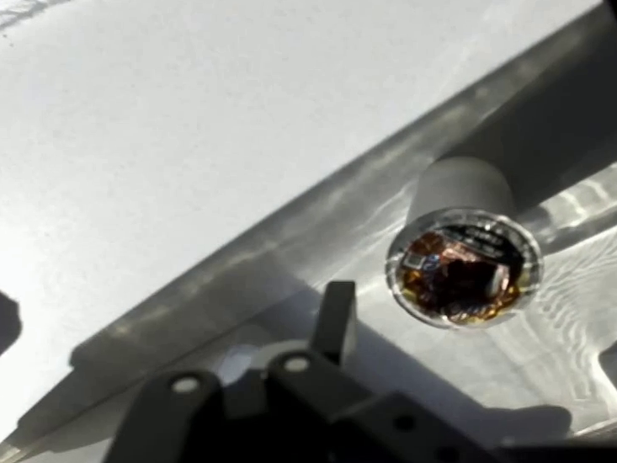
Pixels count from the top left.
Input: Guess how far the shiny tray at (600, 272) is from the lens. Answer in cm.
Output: Approximately 23.2 cm
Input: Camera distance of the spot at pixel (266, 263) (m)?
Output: Approximately 0.262 m
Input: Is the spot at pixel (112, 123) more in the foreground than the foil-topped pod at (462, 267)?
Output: No
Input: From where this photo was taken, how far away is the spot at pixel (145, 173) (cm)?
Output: Approximately 24.7 cm
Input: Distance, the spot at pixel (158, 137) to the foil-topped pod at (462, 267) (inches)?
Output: Approximately 4.8 in
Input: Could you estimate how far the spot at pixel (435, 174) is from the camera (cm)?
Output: Approximately 20.9 cm
